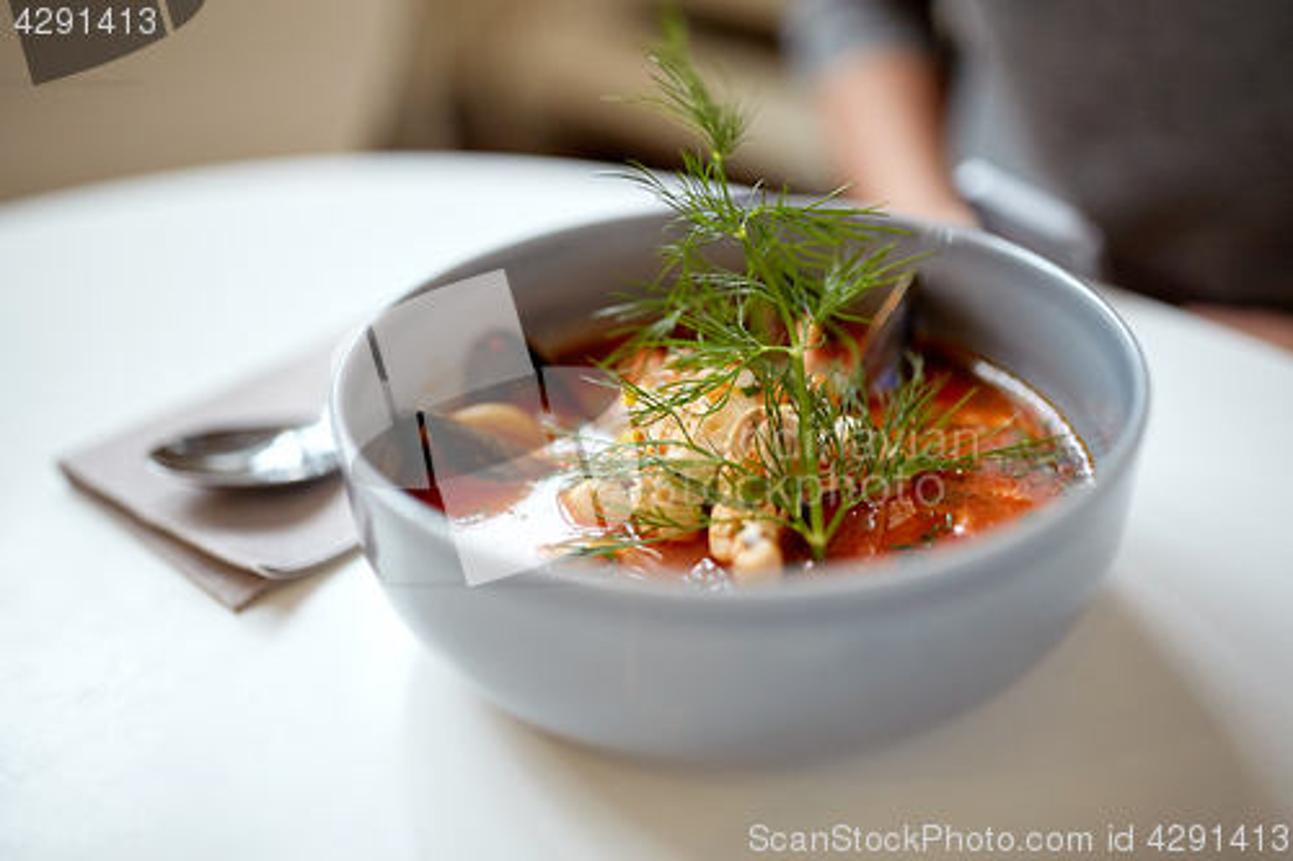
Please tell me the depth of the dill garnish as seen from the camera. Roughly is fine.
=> 295 mm.
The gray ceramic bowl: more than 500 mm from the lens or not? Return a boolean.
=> False
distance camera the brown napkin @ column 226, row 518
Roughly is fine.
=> 351 mm.
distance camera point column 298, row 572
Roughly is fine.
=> 333 mm.
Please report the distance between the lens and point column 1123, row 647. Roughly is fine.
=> 302 mm.
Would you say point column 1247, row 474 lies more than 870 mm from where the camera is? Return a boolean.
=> False
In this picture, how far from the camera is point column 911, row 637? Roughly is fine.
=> 239 mm.
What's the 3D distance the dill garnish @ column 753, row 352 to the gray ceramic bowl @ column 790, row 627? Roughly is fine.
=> 80 mm.
